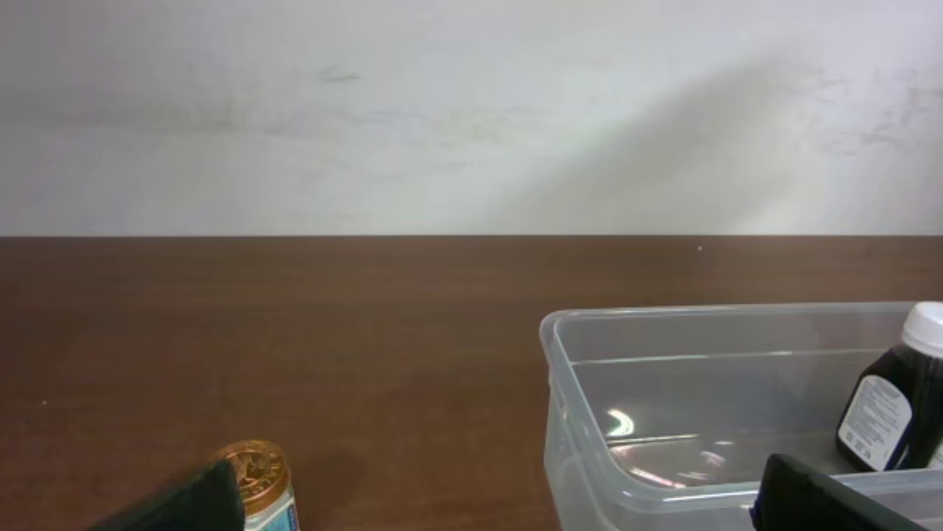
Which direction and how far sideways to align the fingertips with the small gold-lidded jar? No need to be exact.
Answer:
116 mm left
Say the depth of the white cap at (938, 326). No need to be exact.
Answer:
about 287 mm
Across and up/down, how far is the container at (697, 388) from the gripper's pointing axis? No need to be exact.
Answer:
121 mm right, 126 mm down
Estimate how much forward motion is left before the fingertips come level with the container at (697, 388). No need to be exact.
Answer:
about 203 mm
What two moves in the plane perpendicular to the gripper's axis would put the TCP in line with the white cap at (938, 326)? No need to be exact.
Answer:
236 mm right, 68 mm down
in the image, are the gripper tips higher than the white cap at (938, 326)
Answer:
no
